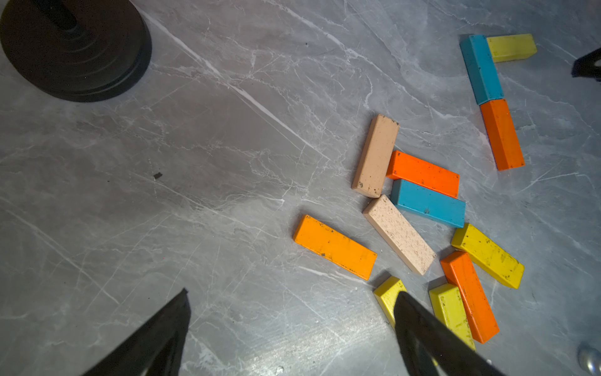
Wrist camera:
In the gripper's forward direction, the gap from the tips to the orange block at (460,272) measures 11 centimetres.
Straight-line range from the fingertips to the orange-yellow block at (315,237): 12 centimetres.
To grasp the blue block at (412,197), the jaws have to slide right.
To reach the orange block at (460,272), the hand has to go right.
